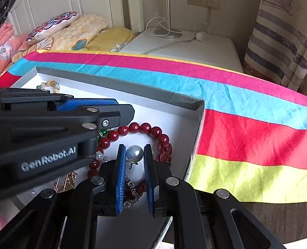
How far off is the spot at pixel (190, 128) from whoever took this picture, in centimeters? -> 16.9cm
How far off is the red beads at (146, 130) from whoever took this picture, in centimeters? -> 16.2cm
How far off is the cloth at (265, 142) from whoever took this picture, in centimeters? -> 16.0cm
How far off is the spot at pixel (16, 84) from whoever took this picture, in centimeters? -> 19.9cm
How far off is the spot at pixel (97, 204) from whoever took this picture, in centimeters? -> 6.7cm
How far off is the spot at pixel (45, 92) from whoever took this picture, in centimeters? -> 11.1cm
